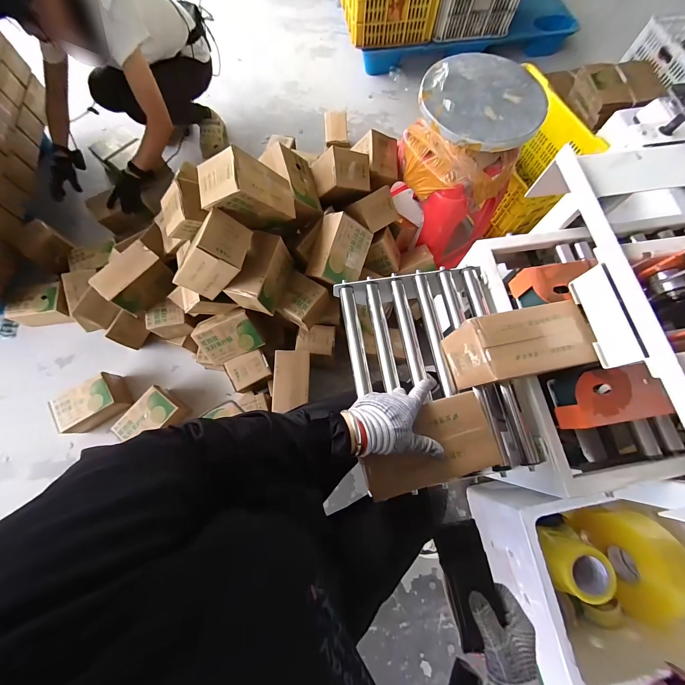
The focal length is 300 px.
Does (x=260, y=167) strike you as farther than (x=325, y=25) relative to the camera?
No

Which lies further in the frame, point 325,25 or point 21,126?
point 325,25

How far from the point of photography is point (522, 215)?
3.619ft

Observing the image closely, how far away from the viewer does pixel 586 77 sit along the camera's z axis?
119.2cm

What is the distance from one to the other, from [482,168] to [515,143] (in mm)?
117

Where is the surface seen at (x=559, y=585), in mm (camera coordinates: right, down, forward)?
(518, 580, 706)

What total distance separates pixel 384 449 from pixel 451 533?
166 mm

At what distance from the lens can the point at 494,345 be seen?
449 millimetres

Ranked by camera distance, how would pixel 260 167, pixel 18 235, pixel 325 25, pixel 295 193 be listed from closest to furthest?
pixel 260 167
pixel 295 193
pixel 18 235
pixel 325 25

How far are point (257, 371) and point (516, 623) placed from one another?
2.517ft

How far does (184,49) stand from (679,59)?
209.7cm

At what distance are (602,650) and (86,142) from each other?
2.254 m

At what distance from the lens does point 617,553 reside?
0.834 metres

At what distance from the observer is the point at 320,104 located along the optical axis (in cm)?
149.6

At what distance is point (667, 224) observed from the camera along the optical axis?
688 millimetres

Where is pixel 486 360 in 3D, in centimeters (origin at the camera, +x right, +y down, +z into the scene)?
(21.7, 2.8, 44.5)

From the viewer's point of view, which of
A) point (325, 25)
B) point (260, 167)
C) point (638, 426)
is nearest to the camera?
point (638, 426)

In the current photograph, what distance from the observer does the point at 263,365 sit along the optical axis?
0.919 metres

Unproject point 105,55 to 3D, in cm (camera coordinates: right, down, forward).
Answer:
(-75.0, -90.6, 93.4)

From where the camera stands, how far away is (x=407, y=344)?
1.923ft

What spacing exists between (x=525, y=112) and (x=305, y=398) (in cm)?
92.6

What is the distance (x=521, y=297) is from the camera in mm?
583
